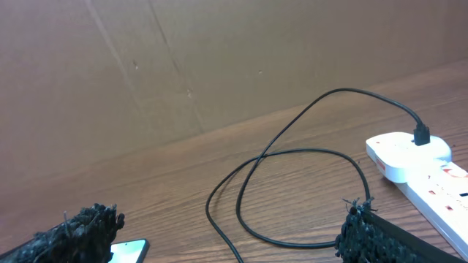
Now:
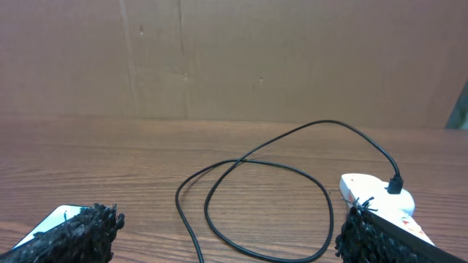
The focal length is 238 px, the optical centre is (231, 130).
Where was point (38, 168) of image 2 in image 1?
hidden
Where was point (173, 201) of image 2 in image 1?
[205, 214]
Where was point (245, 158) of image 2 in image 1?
[265, 152]
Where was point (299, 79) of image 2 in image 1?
[297, 59]
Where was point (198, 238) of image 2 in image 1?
[237, 243]
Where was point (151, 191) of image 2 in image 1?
[185, 211]
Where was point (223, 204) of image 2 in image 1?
[254, 204]
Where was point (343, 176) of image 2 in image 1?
[367, 141]
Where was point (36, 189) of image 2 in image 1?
hidden
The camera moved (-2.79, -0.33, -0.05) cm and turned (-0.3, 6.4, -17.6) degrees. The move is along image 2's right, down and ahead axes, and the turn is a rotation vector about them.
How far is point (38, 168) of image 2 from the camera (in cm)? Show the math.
Match in image 1: hidden, so can't triangulate
Estimated depth ≈ 44.3 cm
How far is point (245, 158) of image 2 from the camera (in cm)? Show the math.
Match in image 1: (265, 152)
Lens distortion: small
With the camera's turn undone = (265, 152) rotated by (0.3, -6.4, 17.6) degrees = (231, 156)
Disparity in x = 231 - 245 = -14 px
Pixels from centre = 231 - 231 = 0 px
Depth = (focal length · move right - pixels from centre · move ahead) / disparity = (238 · (-2.79) - 0 · (-0.05)) / (-14) = (-664.02 - 0) / (-14) = -664.02 / (-14) = 47.4 cm
